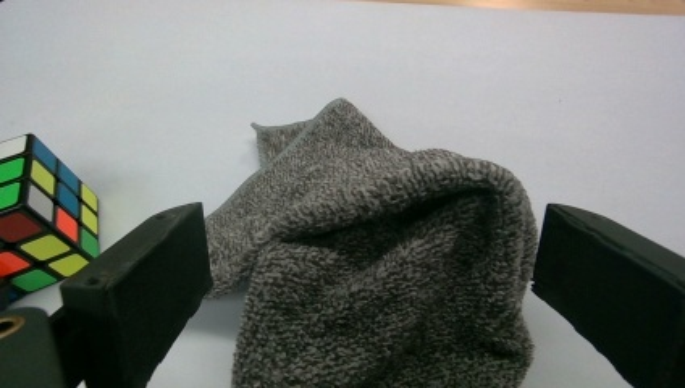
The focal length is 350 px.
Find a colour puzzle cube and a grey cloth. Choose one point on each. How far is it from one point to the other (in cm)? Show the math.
Colour puzzle cube: at (49, 202), depth ≈ 17.7 cm
Grey cloth: at (372, 236), depth ≈ 12.5 cm
Difference across the image ≈ 15.9 cm
Depth difference = 17.7 - 12.5 = 5.2 cm
Total distance = √(difference across the image² + depth difference²) = √(15.9² + 5.2²) = 16.7 cm
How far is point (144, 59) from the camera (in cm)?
34.4
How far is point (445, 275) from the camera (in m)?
0.116
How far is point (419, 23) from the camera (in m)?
0.343
